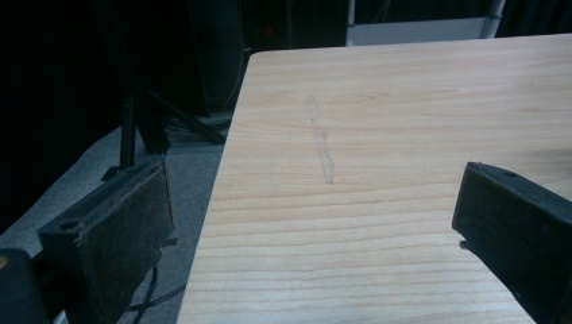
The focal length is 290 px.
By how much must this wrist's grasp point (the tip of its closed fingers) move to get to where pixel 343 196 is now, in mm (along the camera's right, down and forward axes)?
(26, 14, 68)

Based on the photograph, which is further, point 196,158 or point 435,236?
point 196,158

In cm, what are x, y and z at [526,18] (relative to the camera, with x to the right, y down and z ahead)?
(83.2, -49.8, 100.6)

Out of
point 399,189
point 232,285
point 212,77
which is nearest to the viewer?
point 232,285

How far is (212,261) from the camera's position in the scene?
0.150 meters

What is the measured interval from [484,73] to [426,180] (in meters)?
0.213

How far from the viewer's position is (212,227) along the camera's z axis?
0.168 m

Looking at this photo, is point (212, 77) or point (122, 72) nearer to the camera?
point (122, 72)

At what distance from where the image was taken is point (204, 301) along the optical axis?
0.133m

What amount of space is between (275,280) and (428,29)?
3.472 feet

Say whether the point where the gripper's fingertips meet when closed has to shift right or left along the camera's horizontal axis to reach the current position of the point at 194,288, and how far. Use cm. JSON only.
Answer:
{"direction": "left", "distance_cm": 5.3}

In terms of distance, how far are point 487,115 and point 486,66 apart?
0.123 m

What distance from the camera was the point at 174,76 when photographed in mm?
1124

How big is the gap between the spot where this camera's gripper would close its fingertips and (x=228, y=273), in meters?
0.068

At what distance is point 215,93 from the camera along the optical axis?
1.219 m

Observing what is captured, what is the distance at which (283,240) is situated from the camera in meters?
0.158

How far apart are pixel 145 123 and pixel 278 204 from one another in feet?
3.166

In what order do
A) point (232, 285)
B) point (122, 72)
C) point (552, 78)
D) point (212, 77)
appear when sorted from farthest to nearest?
point (212, 77), point (122, 72), point (552, 78), point (232, 285)

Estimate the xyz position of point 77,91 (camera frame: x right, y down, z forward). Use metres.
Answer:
(-0.714, -0.244, 0.994)

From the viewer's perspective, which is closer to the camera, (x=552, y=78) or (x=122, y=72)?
(x=552, y=78)

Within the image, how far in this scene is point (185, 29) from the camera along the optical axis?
105.0 centimetres

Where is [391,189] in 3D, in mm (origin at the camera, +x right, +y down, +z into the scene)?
(67, 17, 184)

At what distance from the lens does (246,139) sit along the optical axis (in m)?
0.240

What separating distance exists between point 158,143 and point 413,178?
103.9 cm

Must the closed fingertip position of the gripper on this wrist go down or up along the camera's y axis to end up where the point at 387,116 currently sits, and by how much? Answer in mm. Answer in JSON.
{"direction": "up", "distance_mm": 47}

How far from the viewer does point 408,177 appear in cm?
19.3

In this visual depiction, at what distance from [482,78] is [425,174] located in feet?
0.621
